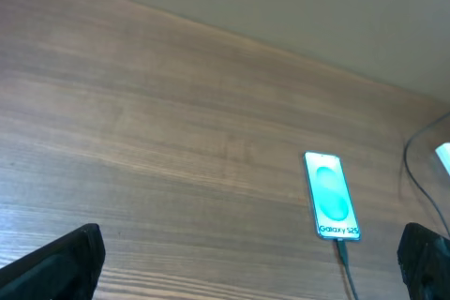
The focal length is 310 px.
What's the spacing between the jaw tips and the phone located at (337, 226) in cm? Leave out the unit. 38.1
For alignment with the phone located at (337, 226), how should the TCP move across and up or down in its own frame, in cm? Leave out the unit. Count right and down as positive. [12.3, 24.5]
